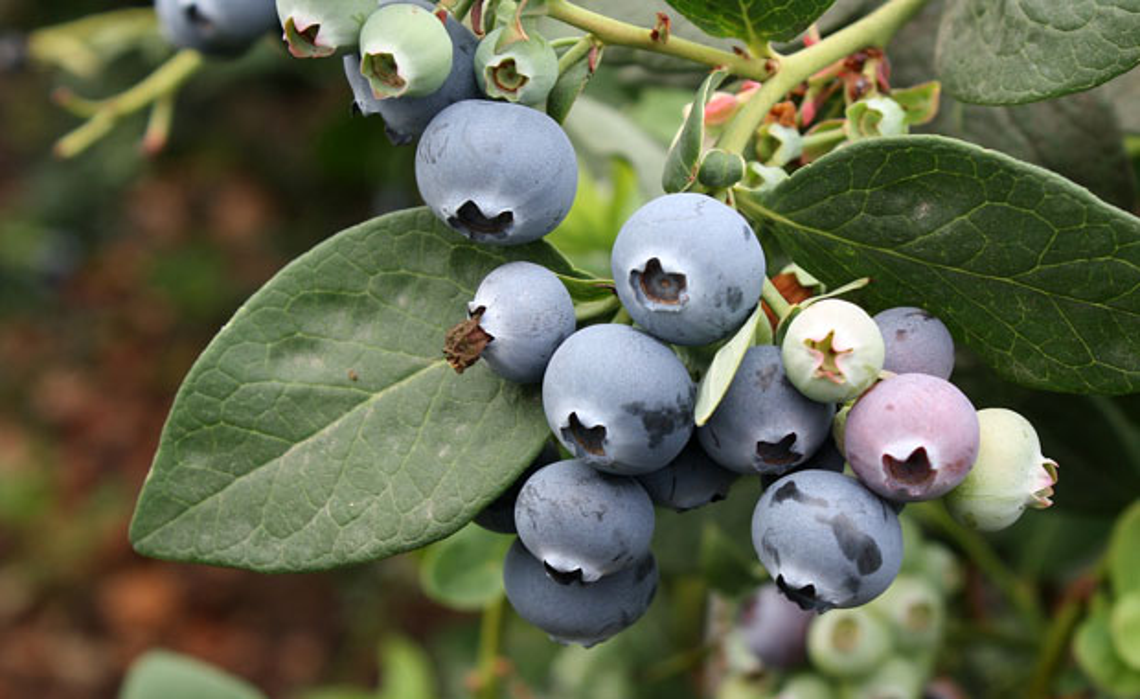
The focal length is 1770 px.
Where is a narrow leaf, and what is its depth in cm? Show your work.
Pixel: (341, 412)
Edge pixels: (157, 556), (547, 247)
Apparent size = sqrt((547 - 157)**2 + (556 - 247)**2) = 498 px
True size ~ 5.2 cm
Depth = focal length * true size / apparent size = 1770 * 5.2 / 498 = 18.5 cm
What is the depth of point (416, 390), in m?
0.185
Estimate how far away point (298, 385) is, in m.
0.186
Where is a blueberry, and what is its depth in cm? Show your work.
Pixel: (497, 171)
Edge pixels: (420, 144), (572, 197)
Apparent size = sqrt((572 - 420)**2 + (197 - 144)**2) = 161 px
True size ~ 1.6 cm
Depth = focal length * true size / apparent size = 1770 * 1.6 / 161 = 17.6 cm
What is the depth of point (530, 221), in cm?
17.3
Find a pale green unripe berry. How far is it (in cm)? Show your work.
Pixel: (1003, 473)
Edge pixels: (982, 530), (1025, 420)
Apparent size = sqrt((1025 - 982)**2 + (530 - 420)**2) = 118 px
True size ~ 1.1 cm
Depth = focal length * true size / apparent size = 1770 * 1.1 / 118 = 16.5 cm
